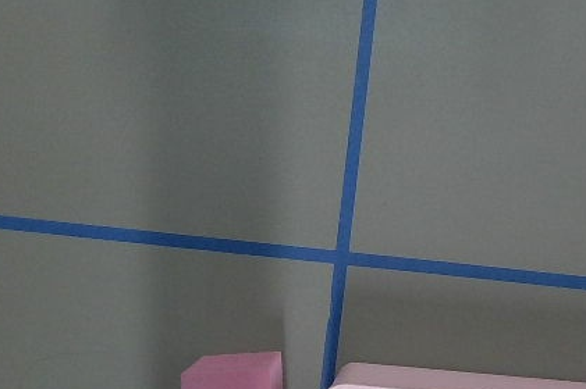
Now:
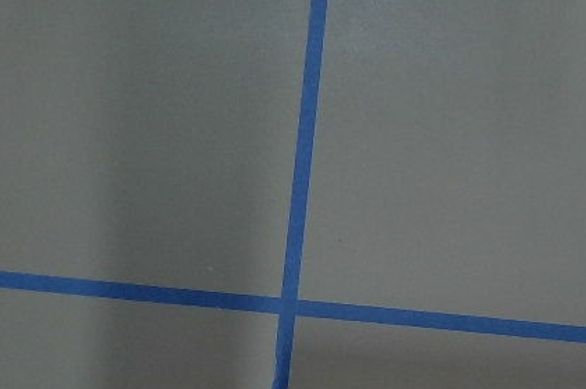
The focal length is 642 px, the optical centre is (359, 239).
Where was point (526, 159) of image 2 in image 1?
[538, 137]
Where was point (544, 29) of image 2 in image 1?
[555, 30]
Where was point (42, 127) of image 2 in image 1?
[140, 107]
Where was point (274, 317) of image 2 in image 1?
[330, 266]
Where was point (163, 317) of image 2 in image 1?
[239, 265]
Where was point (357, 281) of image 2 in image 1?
[397, 237]
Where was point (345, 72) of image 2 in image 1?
[390, 65]
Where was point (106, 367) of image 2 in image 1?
[191, 306]
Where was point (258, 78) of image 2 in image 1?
[318, 69]
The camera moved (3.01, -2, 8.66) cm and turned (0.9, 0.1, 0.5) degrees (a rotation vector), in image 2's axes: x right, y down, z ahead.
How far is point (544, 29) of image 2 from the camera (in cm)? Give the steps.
Match in image 1: (555, 30)
Lens distortion: small
With the camera's turn undone = (555, 30) rotated by (-0.9, -0.1, -0.5) degrees = (551, 40)
Shift in y = 40 - 29 = 11 px
Pixels from centre = 40 - 239 = -199 px
Depth = (focal length · move down - pixels from centre · move ahead) / shift = (642 · (-2) - (-199) · 8.66) / 11 = (-1284 - (-1723.34)) / 11 = 439.34 / 11 = 39.9 cm
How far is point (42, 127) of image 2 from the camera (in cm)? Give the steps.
Match in image 1: (140, 107)
Lens distortion: small
With the camera's turn undone = (140, 107) rotated by (-0.9, -0.1, -0.5) degrees = (138, 119)
Shift in x = 138 - 42 = 96 px
Pixels from centre = 138 - 359 = -221 px
Depth = (focal length · move right - pixels from centre · move ahead) / shift = (642 · 3.01 - (-221) · 8.66) / 96 = (1932.42 - (-1913.86)) / 96 = 3846.28 / 96 = 40.1 cm
